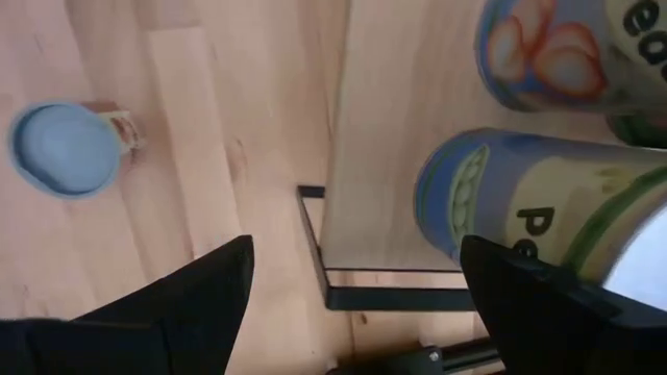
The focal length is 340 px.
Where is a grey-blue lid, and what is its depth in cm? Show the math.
Position in the image: (64, 141)
Opposite edges: (64, 102), (64, 197)
Apparent span = 197 − 102 = 95 px
Physical span ≈ 6.1 cm
Distance = focal length × physical span / apparent span = 340 × 6.1 / 95 = 21.8 cm
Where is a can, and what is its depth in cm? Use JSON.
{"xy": [561, 61], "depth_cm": 11.5}
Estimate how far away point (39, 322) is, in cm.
3.6
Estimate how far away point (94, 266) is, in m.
0.294
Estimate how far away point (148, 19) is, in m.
0.254
